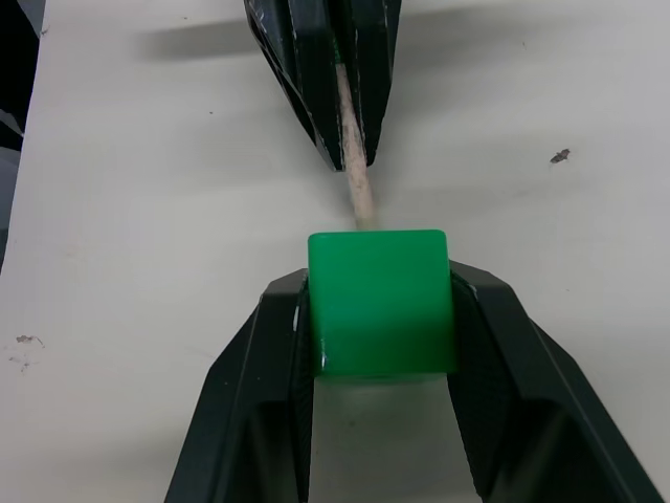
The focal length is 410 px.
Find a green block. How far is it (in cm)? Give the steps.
Position in the image: (380, 285)
Endpoints: (376, 231), (386, 376)
Span in the image = √((386 − 376)² + (376 − 231)²) = 145 px
Actual span ≈ 2.7 cm
Depth = focal length × actual span ÷ span in the image = 410 × 2.7 ÷ 145 = 7.6 cm
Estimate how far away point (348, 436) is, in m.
0.09
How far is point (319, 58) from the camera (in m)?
0.09
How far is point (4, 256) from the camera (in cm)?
11.1
